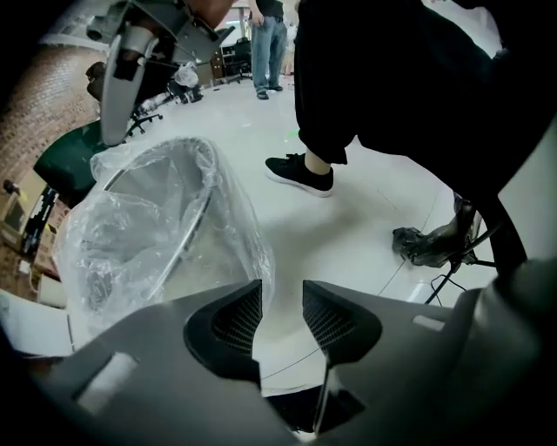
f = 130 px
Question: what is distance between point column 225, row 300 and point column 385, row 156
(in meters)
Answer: About 1.019 meters.

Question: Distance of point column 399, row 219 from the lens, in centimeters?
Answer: About 43.3 centimeters.

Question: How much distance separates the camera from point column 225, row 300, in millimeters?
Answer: About 61 millimeters.

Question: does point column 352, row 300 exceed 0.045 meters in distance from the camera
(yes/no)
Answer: Yes.

